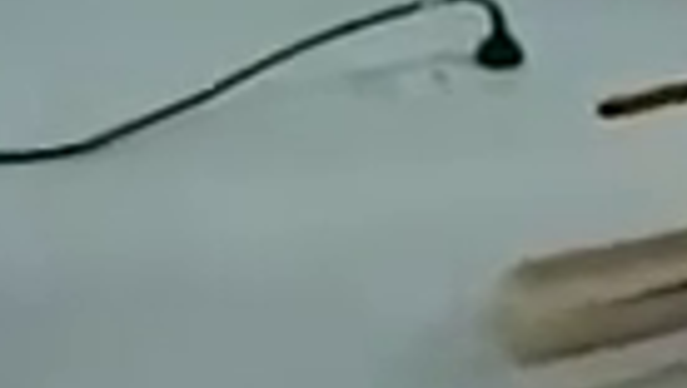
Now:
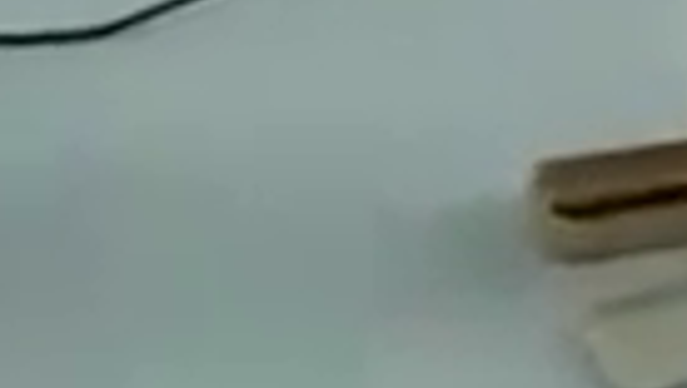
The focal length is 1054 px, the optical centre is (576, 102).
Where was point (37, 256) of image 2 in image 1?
[26, 369]
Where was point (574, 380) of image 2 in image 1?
out of view
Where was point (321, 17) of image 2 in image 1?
[291, 129]
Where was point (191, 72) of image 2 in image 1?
[168, 186]
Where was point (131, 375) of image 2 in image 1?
out of view
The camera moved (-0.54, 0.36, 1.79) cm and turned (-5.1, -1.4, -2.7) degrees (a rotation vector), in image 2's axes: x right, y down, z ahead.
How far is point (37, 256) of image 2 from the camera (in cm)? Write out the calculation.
Same point in image 1: (26, 369)
Lens distortion: too large to triangulate
Estimated depth ≈ 47.1 cm
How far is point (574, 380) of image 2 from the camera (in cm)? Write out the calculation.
Same point in image 1: out of view, so can't triangulate
Estimated depth ≈ 45.0 cm
